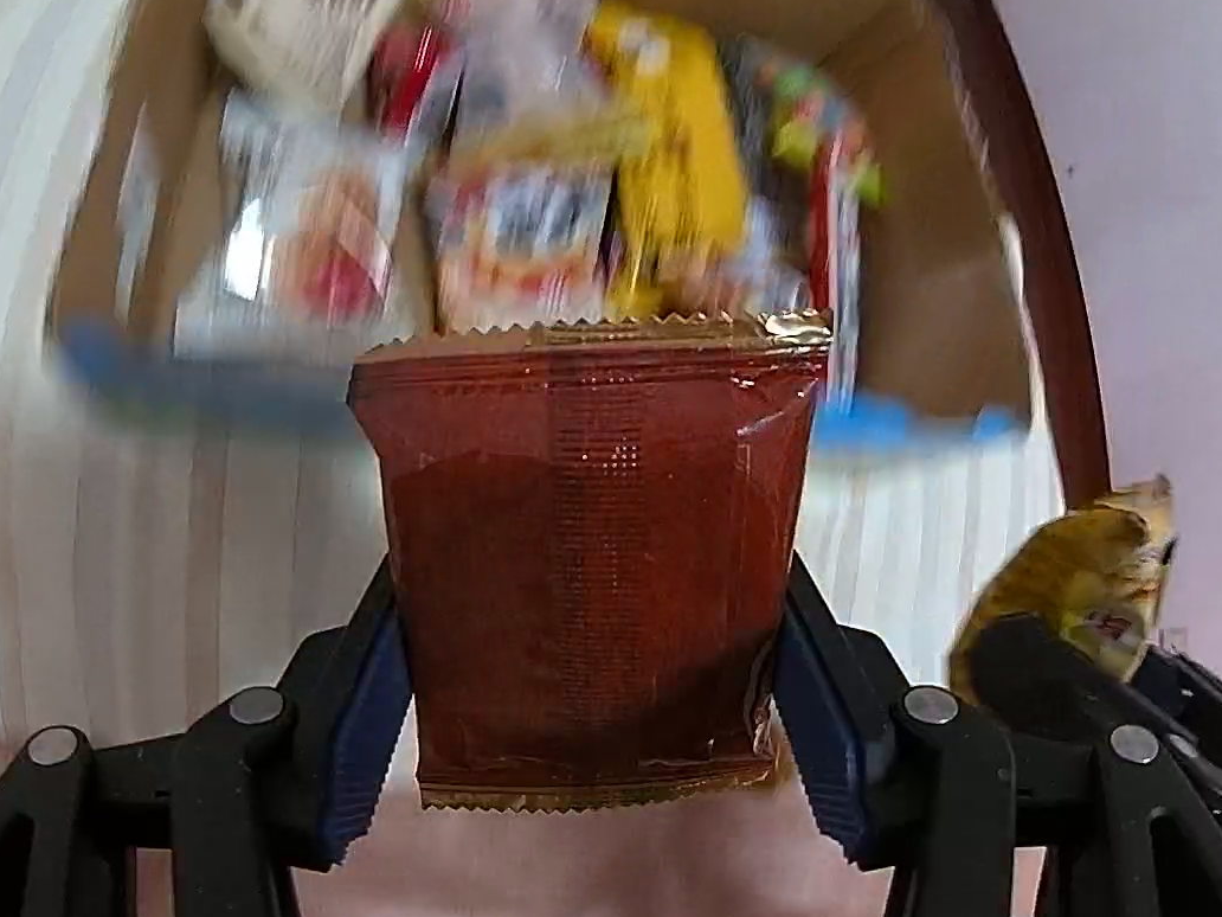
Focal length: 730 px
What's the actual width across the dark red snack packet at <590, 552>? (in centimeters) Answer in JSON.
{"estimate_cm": 5.6}

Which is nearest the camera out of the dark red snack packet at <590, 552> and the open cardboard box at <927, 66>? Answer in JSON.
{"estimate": "dark red snack packet"}

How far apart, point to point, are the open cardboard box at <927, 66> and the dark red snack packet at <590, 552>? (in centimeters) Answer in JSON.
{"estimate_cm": 33.6}

